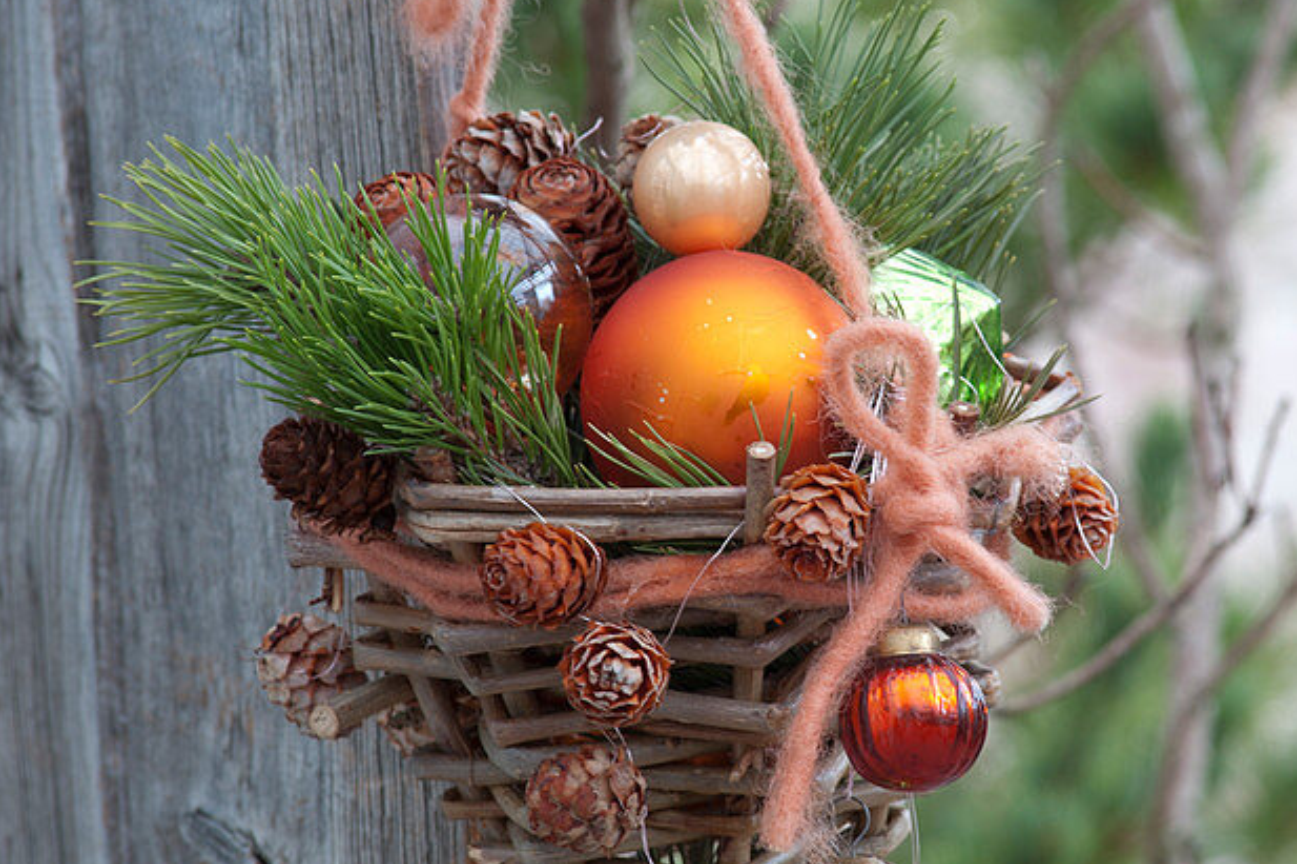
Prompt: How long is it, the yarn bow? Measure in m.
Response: 0.123 metres.

